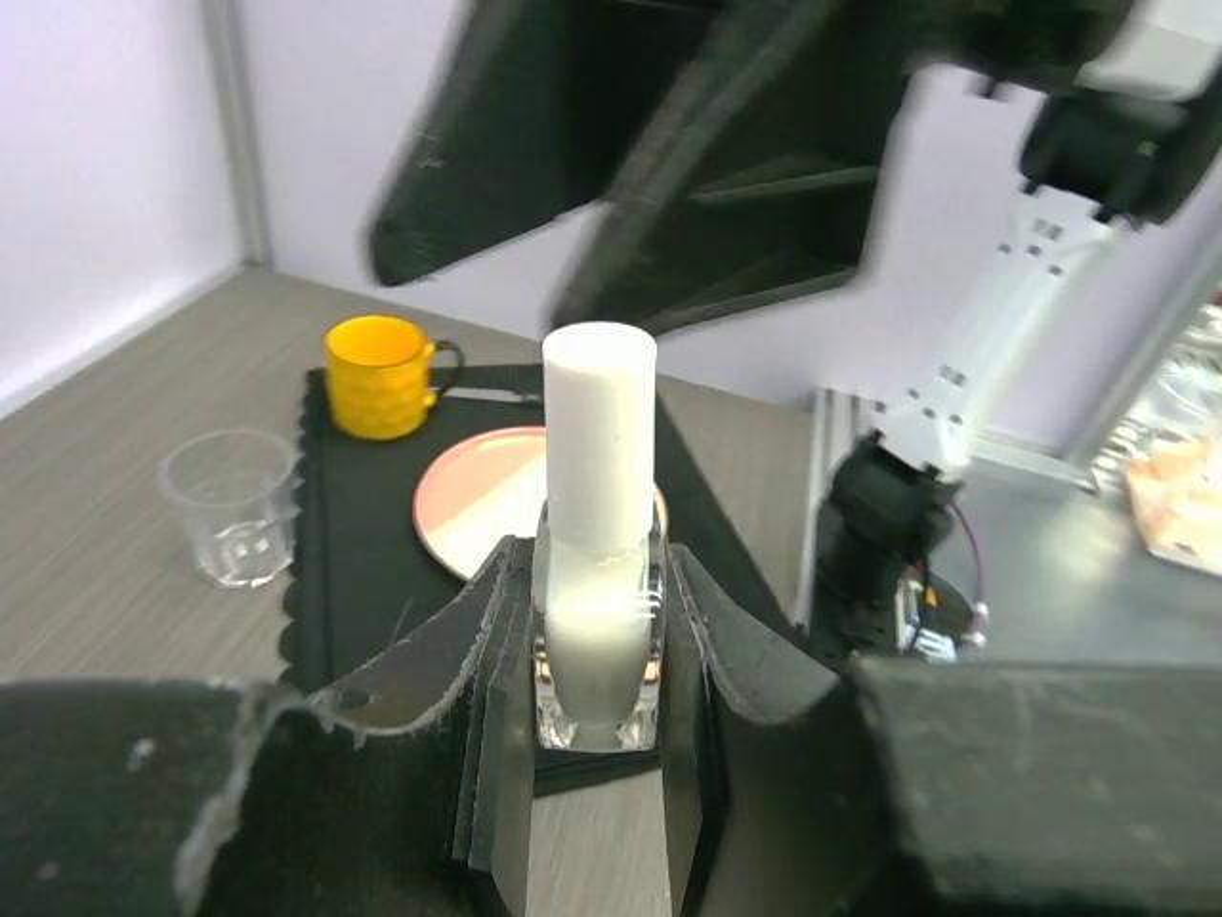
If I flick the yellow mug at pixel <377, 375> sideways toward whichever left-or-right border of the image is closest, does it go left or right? left
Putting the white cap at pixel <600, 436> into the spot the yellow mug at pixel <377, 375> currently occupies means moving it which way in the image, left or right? left
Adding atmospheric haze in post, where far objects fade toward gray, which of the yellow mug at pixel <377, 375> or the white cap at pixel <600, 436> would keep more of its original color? the white cap
